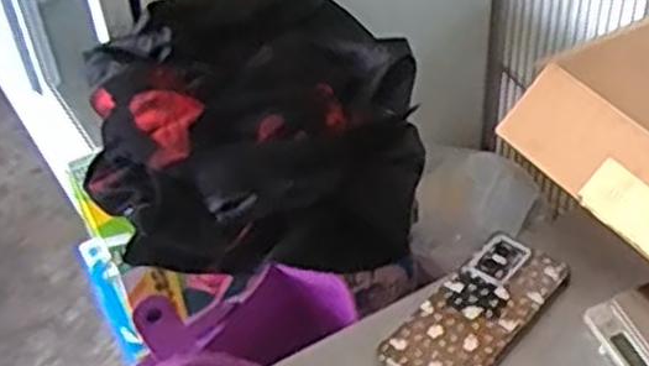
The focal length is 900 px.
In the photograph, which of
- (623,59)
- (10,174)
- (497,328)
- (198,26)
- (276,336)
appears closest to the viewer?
(497,328)

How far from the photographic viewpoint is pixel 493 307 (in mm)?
714

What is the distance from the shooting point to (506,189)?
3.581 ft

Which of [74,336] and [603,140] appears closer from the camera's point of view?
[603,140]

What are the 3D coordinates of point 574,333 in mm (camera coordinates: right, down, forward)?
(197, 119, 696)

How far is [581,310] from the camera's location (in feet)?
2.342

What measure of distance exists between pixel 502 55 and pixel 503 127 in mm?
555

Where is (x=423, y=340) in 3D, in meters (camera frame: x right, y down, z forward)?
(0.077, 0.121, 0.695)

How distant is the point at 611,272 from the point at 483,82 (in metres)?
0.650

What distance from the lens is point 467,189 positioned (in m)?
1.091

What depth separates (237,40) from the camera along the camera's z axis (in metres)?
1.088

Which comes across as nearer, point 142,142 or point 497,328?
point 497,328

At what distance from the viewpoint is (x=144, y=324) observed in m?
0.772

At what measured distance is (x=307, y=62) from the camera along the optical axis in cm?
103.4

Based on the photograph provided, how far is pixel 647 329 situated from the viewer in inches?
27.09

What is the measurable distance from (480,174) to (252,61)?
29.9cm

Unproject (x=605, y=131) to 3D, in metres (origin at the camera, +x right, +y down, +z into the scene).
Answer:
(0.241, -0.044, 0.754)

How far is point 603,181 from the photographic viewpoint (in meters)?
0.746

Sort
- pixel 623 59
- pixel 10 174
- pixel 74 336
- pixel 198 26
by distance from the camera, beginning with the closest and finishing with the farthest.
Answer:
1. pixel 623 59
2. pixel 198 26
3. pixel 74 336
4. pixel 10 174

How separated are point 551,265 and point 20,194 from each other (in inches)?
58.19

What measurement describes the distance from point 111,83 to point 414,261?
16.24 inches

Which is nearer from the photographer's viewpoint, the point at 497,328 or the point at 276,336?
the point at 497,328

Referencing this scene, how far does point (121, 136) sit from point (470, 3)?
0.555 metres
